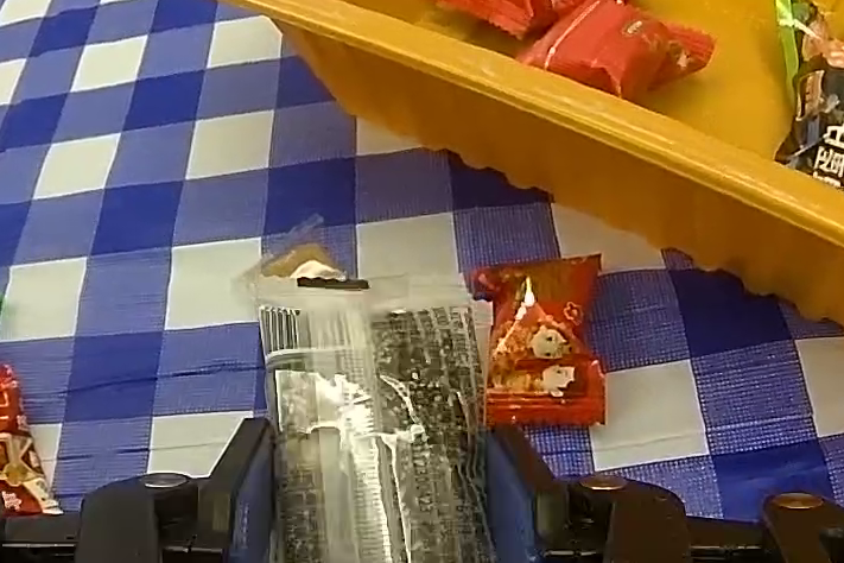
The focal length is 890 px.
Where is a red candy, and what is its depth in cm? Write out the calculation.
Position in the image: (544, 375)
Endpoints: (534, 261), (542, 423)
Span in the image = √((542 - 534)² + (423 - 261)²) = 162 px
True span ≈ 4.0 cm
Depth = focal length × true span / span in the image = 890 × 4.0 / 162 = 22.0 cm
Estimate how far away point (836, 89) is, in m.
0.222
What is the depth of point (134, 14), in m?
0.347
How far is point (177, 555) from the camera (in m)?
0.086
